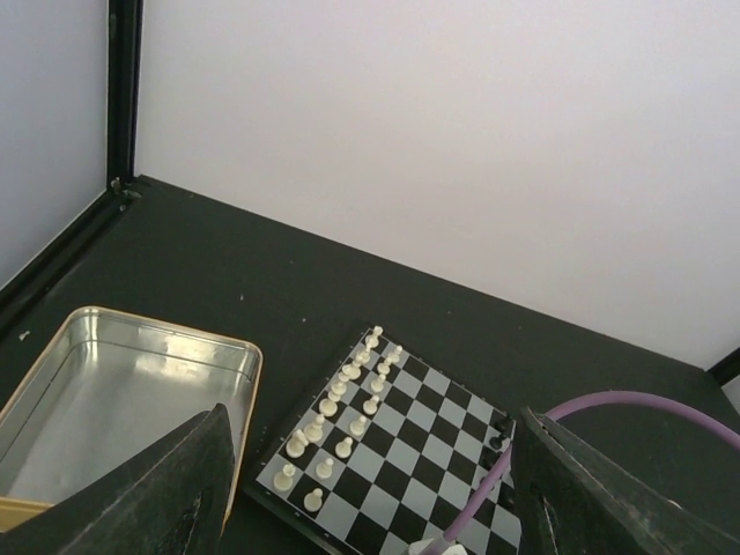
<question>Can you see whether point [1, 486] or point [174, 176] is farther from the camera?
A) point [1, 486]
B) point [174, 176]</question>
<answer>B) point [174, 176]</answer>
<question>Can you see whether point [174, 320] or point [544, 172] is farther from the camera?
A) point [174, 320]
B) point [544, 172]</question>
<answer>B) point [544, 172]</answer>
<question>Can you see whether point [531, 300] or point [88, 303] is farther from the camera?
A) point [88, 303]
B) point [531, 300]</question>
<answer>B) point [531, 300]</answer>
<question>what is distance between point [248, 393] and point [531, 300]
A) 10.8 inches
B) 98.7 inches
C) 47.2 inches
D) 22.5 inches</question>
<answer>D) 22.5 inches</answer>
